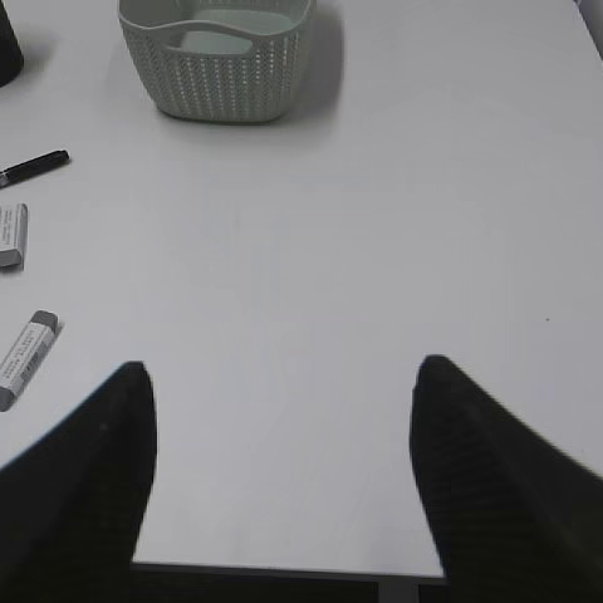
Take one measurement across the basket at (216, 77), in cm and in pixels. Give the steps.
Physical span ≈ 13.7 cm
Opposite edges: (133, 62), (307, 62)
Apparent span = 307 - 133 = 174 px
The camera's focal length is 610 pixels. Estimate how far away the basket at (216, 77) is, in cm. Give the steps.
Distance from the camera = focal length · physical span / apparent span = 610 · 13.7 / 174 = 48.0 cm
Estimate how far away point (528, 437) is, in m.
0.090
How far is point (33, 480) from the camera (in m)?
0.079
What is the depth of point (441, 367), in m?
0.113
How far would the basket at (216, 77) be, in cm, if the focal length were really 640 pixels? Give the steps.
Distance from the camera = focal length · physical span / apparent span = 640 · 13.7 / 174 = 50.4 cm
